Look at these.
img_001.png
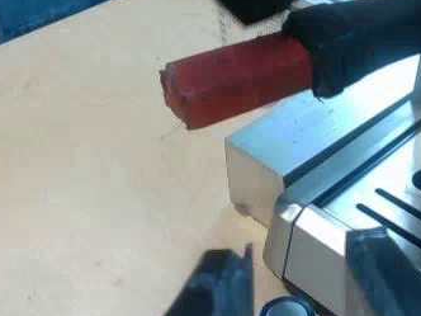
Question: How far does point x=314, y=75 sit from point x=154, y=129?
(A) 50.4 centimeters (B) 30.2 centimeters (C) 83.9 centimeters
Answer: B

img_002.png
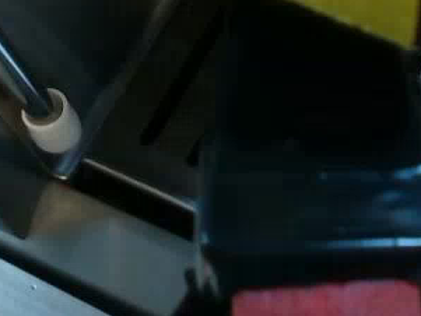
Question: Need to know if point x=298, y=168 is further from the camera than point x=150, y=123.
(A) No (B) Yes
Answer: A

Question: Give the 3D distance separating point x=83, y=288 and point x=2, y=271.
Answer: 2.5 centimeters.

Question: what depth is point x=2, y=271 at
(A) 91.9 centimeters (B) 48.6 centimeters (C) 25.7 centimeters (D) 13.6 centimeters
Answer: C

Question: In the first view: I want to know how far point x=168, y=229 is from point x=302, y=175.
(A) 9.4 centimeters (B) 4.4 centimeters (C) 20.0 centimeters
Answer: A

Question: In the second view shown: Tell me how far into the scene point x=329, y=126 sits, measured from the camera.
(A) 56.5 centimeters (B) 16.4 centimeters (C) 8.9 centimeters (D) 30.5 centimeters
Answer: C

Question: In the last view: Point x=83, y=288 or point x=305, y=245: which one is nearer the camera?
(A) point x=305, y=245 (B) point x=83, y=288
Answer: A

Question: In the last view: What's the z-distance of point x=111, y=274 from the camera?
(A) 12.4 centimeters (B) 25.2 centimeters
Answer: B

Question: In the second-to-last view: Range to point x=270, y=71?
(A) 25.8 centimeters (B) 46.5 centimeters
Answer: A

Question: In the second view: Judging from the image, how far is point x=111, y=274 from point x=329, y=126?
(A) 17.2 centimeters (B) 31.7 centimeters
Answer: A

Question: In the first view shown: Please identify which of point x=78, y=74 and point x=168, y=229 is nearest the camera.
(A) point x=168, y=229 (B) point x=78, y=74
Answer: A

